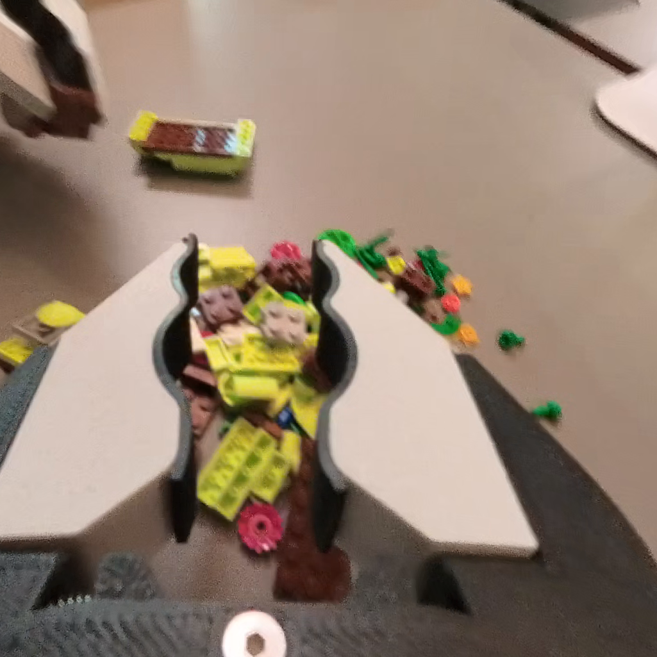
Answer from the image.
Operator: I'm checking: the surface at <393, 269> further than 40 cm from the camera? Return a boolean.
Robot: false
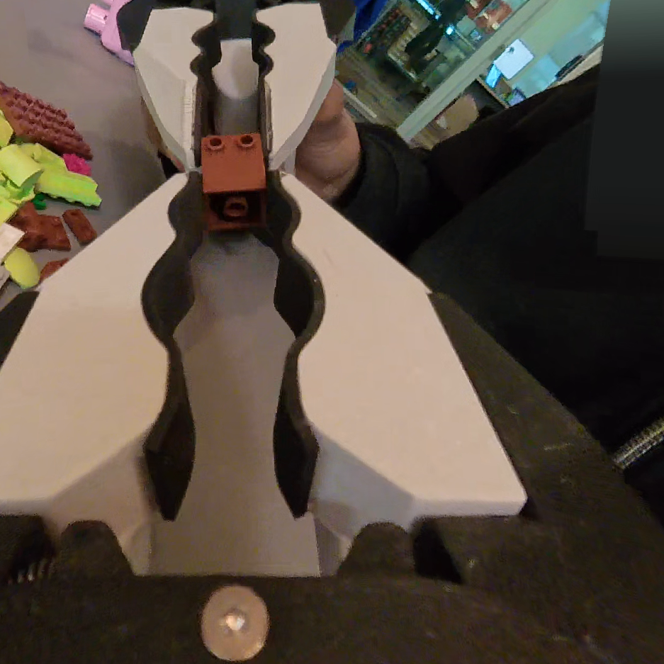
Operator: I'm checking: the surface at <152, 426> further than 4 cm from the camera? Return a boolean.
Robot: true
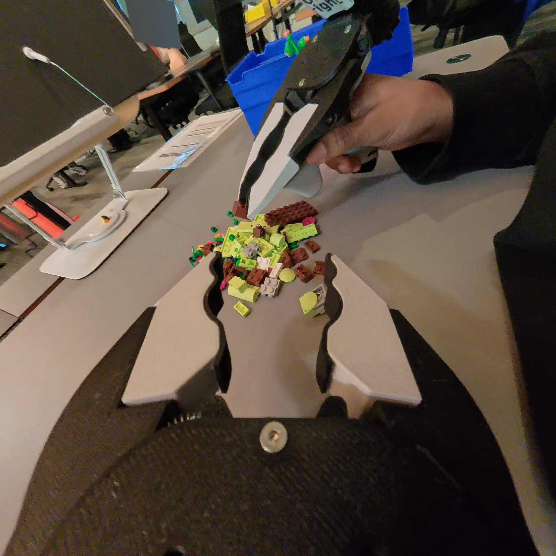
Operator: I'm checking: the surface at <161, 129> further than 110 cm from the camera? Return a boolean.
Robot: true
